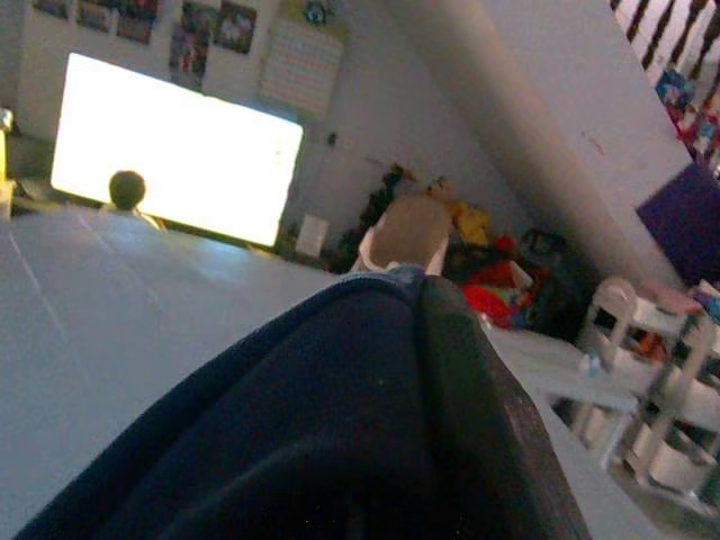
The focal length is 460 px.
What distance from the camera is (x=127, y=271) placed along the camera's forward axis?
21.81 inches

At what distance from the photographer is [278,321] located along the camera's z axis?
78 mm

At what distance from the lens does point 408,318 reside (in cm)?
7.7

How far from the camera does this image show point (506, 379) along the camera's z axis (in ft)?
0.215

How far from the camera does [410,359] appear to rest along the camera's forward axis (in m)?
0.068

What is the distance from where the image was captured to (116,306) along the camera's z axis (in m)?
0.458

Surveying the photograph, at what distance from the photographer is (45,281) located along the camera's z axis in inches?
18.06
